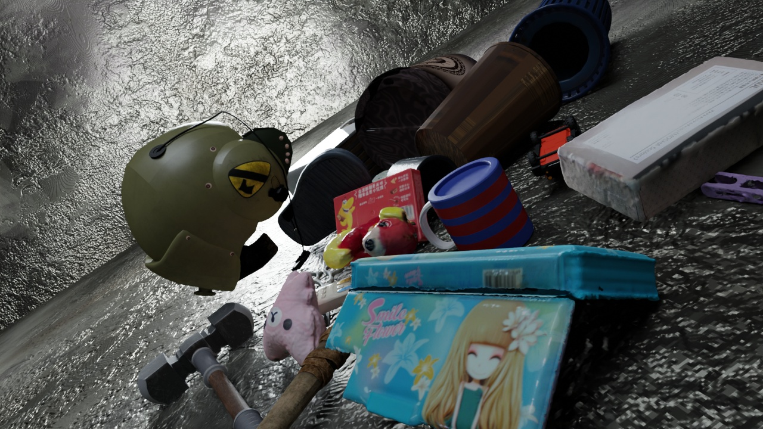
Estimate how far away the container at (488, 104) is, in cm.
73.6
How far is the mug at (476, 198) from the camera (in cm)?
54.0
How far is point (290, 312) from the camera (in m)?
0.530
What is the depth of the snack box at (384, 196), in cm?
68.0
